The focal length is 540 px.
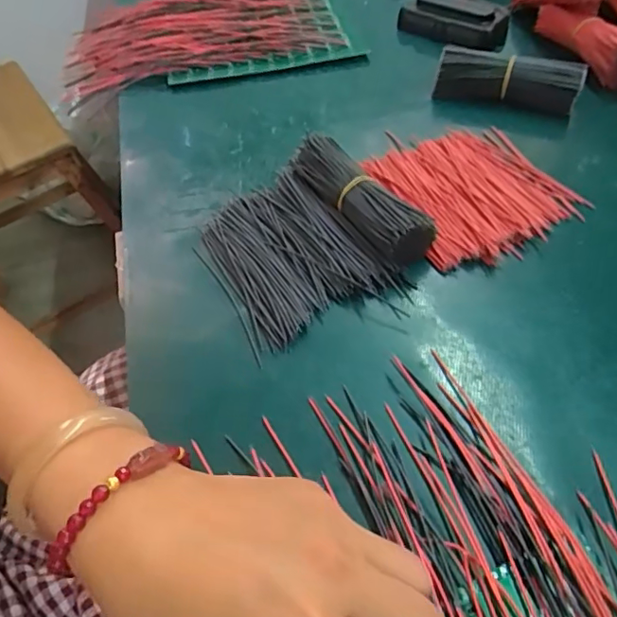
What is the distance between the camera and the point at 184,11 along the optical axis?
1.952ft

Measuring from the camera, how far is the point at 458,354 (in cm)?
31.3

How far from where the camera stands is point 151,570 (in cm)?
18.4

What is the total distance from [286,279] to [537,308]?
0.154m

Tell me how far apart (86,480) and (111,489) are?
18 mm

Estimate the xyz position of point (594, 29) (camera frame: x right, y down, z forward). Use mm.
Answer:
(243, -237, 460)

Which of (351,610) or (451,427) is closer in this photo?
(351,610)

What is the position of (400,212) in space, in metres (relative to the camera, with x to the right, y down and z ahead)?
(0.058, -0.060, 0.338)

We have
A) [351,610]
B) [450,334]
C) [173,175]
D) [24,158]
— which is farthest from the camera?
[24,158]

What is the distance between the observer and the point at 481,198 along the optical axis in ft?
1.242

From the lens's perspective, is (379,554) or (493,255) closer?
(379,554)

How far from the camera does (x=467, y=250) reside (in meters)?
0.349

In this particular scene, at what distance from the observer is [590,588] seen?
0.748 ft

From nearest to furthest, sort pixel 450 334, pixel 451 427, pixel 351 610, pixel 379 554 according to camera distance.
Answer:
pixel 351 610 → pixel 379 554 → pixel 451 427 → pixel 450 334

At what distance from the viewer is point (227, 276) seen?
35.9 cm

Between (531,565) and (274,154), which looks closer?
(531,565)

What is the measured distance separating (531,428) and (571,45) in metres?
0.377

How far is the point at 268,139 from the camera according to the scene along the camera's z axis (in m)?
0.460

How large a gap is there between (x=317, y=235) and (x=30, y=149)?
71.2cm

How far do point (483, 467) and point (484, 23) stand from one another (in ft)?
1.390

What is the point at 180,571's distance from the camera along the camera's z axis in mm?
181

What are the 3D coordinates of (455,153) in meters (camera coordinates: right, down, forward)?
(0.112, -0.118, 0.413)

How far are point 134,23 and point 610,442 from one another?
2.010 ft
